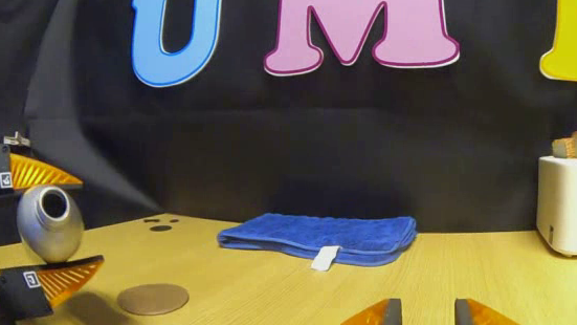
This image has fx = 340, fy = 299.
pixel (439, 198) distance from lens - 62.4 cm
pixel (509, 278) depth value - 35.2 cm
pixel (430, 5) z-depth - 51.8 cm
closer to camera (pixel (203, 309) vs pixel (218, 124)) - pixel (203, 309)
depth to pixel (292, 310) - 36.7 cm
depth reading for pixel (232, 34) - 70.4 cm
